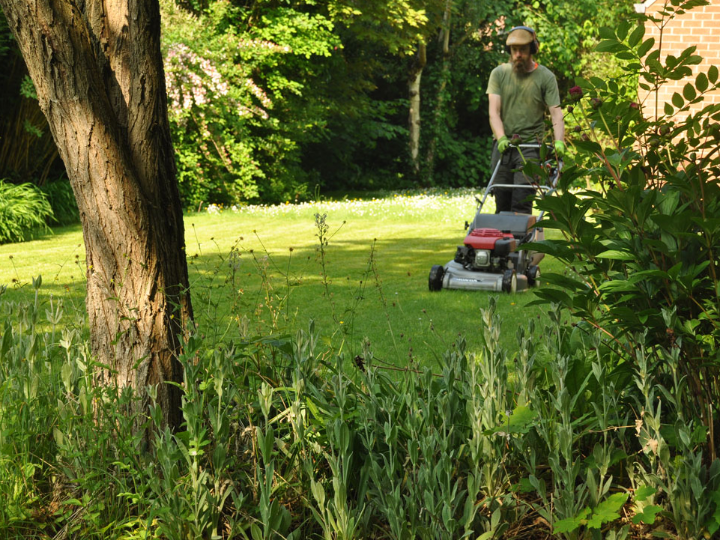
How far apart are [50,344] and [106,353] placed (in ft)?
1.02

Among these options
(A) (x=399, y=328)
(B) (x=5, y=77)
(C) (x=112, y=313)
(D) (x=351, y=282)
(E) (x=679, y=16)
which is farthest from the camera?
(B) (x=5, y=77)

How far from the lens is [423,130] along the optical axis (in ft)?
92.9

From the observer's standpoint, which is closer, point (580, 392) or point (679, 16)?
point (580, 392)

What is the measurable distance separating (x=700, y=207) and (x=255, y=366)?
63.3 inches

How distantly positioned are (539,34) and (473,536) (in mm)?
25694

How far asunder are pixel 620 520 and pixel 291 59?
793 inches

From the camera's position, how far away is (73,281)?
8208 mm

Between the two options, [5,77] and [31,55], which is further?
[5,77]

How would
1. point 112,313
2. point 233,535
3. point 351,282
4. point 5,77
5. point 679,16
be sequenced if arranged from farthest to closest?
point 5,77 → point 679,16 → point 351,282 → point 112,313 → point 233,535

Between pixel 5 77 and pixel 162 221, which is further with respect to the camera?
pixel 5 77

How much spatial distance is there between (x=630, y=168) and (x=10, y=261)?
929cm

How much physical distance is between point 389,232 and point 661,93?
4.52 metres

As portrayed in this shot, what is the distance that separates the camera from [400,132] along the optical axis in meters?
27.3

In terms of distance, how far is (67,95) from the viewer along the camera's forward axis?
2.74 meters

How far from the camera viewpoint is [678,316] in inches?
97.0

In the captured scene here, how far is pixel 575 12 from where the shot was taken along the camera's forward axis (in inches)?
1044

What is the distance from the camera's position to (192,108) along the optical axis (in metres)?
18.0

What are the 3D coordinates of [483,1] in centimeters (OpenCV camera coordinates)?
(413, -896, 2807)

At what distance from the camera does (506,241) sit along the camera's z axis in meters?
7.41

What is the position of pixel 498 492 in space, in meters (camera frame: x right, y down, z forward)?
(0.41, 0.66, 2.51)

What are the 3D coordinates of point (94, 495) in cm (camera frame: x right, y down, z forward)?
(-82, 70, 260)

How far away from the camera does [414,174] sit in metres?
27.7
